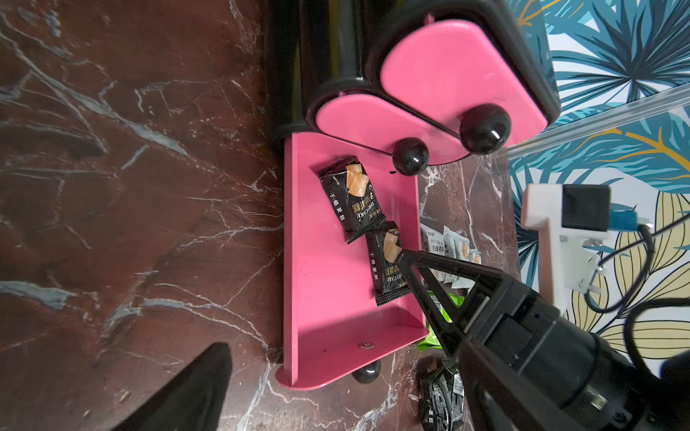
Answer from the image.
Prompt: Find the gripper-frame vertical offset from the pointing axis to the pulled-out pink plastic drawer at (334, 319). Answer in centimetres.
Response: Down 10.3 cm

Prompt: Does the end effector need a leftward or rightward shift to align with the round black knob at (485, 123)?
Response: Right

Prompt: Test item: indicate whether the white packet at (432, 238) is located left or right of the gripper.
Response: Right

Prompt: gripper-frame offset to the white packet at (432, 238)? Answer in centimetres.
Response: Right 13.0 cm, down 10.2 cm and forward 24.0 cm

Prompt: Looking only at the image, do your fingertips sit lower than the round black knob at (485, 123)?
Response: Yes

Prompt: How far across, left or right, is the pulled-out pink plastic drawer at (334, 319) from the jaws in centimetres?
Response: Left 0.9 cm

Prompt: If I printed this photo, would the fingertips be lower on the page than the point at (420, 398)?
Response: No

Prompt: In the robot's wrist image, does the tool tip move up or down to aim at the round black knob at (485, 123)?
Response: Up

